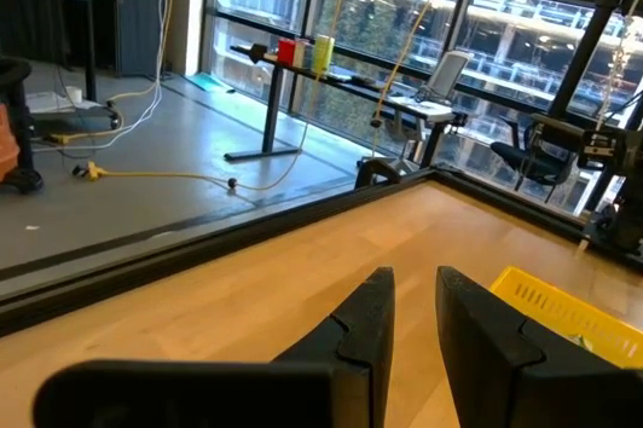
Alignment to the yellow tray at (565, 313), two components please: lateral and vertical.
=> Right: 18.5 centimetres and down: 17.1 centimetres
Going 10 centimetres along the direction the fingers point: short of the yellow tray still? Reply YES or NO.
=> YES
